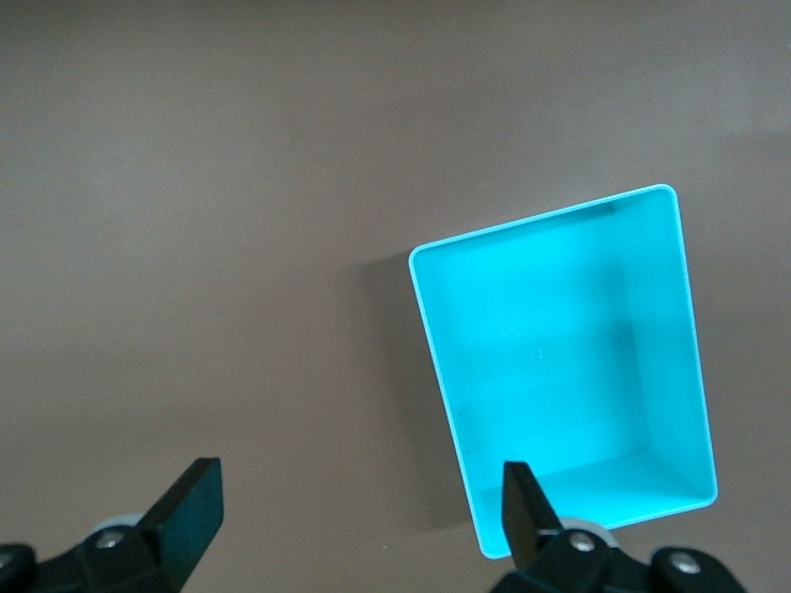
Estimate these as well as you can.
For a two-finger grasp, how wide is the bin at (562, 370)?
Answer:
Around 10.2 inches
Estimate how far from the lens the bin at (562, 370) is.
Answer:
Around 21.3 inches
